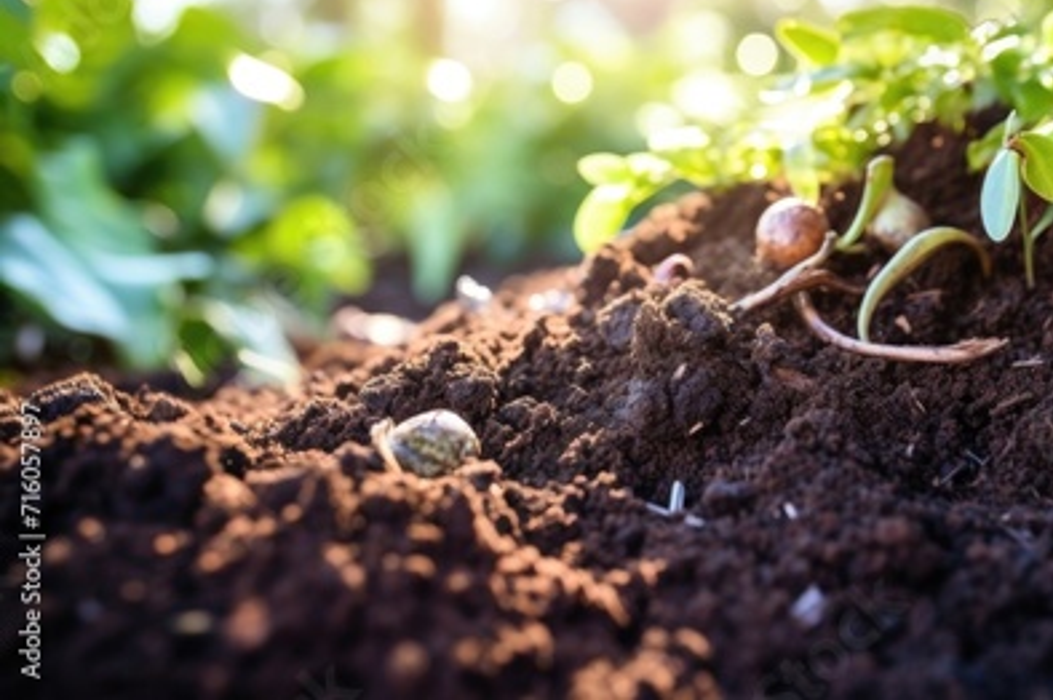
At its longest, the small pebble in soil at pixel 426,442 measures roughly 27 mm.
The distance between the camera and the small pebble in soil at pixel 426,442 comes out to 462 mm.
